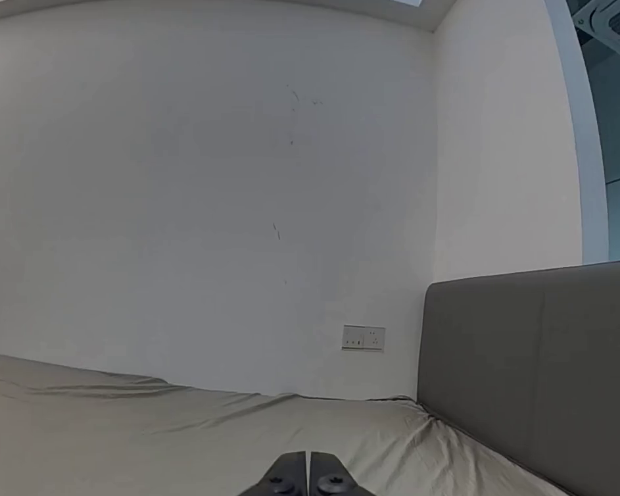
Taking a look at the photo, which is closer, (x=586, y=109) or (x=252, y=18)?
(x=586, y=109)

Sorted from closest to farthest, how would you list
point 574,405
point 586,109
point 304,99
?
point 574,405 → point 586,109 → point 304,99

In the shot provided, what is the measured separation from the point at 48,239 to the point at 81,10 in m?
1.289

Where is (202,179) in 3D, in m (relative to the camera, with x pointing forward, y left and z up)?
(1.492, 0.442, 0.287)

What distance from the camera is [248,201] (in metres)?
1.502

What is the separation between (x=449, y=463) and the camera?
769 mm

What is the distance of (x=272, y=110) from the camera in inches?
62.03

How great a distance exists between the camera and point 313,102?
1.604 meters

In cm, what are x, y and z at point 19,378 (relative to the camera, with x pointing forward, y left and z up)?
(101.0, 104.3, -42.8)

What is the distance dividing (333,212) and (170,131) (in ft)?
2.573

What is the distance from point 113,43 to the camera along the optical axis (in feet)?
5.042

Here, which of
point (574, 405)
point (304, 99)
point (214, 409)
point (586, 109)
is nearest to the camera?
point (574, 405)

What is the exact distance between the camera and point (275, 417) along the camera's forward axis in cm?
109.6

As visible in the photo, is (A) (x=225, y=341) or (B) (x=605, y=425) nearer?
(B) (x=605, y=425)

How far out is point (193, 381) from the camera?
53.84 inches

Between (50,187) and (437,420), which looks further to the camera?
(50,187)

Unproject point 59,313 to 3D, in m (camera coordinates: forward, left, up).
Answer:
(1.333, 1.060, -0.246)

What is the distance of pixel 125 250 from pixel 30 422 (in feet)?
2.716

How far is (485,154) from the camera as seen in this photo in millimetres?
1236

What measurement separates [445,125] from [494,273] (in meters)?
0.794

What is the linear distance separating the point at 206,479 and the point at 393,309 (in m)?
1.063

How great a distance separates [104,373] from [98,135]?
102.8 cm

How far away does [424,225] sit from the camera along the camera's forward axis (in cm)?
157.7
